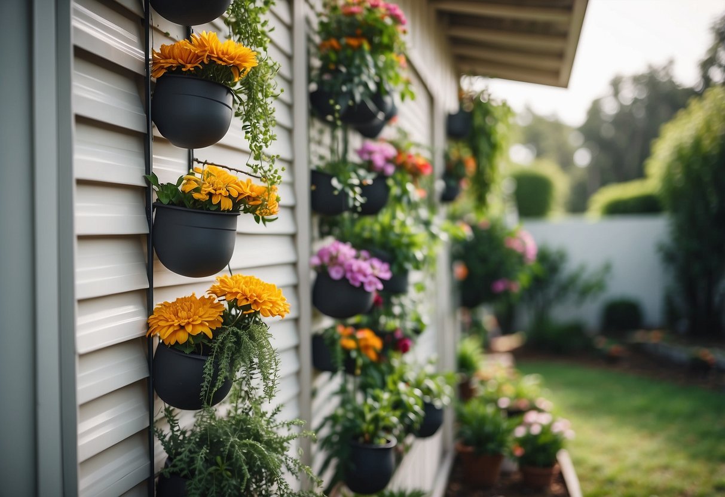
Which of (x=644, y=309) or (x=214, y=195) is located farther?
(x=644, y=309)

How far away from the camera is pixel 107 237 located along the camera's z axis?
1.09m

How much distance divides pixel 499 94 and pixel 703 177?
4.57 meters

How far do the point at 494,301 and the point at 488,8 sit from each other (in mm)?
3133

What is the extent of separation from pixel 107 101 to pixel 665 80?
26.3 metres

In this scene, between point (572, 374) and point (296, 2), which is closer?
point (296, 2)

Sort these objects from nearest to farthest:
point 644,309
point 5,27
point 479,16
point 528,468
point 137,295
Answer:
point 5,27 < point 137,295 < point 528,468 < point 479,16 < point 644,309

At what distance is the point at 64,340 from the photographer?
0.98 meters

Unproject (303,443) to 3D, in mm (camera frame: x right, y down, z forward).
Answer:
(-201, 669, 1832)

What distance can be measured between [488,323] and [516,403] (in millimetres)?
3708

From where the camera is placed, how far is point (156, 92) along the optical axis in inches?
45.4

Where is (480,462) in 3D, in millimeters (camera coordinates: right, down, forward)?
(819, 1479, 3699)

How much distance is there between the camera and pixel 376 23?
1948mm

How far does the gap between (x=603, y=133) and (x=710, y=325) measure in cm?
1946

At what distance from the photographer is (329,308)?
6.16ft

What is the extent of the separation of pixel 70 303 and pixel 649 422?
546cm

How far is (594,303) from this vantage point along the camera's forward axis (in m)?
8.66

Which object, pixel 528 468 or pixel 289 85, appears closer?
pixel 289 85

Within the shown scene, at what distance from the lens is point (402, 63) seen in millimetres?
2150

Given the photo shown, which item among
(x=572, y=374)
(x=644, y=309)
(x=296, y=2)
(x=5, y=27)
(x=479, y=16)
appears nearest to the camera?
(x=5, y=27)

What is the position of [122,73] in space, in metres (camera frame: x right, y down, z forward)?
(-0.51, -0.37, 1.12)

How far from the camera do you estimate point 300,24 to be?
1865mm

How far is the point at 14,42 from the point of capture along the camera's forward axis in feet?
3.25
